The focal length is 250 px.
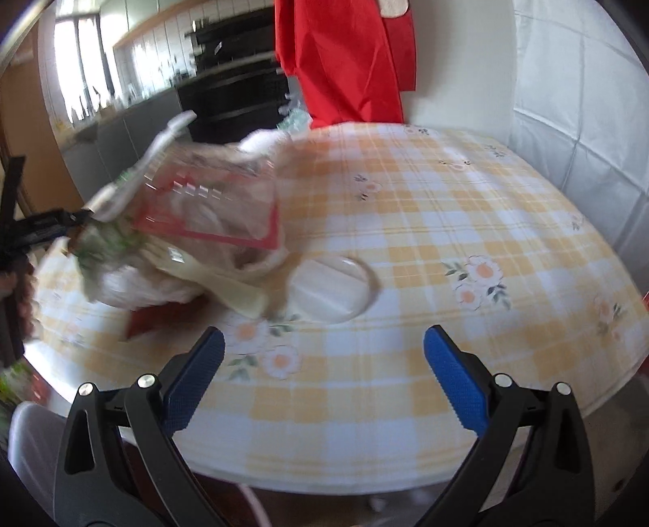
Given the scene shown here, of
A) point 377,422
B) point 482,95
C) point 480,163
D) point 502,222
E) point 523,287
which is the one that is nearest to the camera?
point 377,422

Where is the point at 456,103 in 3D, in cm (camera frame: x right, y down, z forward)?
(31.2, -37.0, 44.5)

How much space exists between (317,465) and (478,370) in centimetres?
11.2

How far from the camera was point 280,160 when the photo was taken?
1.217 ft

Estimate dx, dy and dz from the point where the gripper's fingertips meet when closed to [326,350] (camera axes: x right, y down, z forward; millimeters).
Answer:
(0, 28, 39)

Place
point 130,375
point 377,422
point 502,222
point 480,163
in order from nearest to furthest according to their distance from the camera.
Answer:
point 377,422
point 130,375
point 502,222
point 480,163

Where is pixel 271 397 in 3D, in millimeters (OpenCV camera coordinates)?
(-36, 92, 147)

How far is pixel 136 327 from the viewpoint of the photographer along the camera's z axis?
0.508 ft

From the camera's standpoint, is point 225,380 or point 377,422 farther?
point 225,380

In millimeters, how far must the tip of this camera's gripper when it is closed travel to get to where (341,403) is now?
57

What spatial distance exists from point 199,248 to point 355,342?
0.145 m

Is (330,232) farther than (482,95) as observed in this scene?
No

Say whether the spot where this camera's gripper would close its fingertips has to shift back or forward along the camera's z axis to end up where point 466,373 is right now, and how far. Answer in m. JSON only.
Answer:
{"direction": "back", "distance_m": 0.061}

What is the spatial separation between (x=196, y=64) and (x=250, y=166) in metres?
2.209

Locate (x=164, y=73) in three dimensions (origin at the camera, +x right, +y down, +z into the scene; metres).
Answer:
(-1.655, -1.908, 1.610)

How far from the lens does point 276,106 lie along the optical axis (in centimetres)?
163.7

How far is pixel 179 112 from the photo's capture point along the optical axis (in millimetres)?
1546

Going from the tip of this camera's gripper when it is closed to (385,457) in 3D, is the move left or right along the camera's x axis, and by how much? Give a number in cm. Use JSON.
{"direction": "right", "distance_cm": 3.5}

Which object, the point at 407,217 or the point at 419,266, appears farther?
the point at 407,217

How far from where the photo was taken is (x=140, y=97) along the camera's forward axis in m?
1.417

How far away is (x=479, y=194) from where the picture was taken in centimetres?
28.4

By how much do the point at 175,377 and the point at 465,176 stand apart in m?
0.402

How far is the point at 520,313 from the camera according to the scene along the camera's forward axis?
161 mm

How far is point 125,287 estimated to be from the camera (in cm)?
13.7

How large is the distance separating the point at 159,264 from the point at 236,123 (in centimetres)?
198.1

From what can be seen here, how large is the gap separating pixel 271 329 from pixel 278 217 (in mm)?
113

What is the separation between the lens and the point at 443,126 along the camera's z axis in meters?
0.492
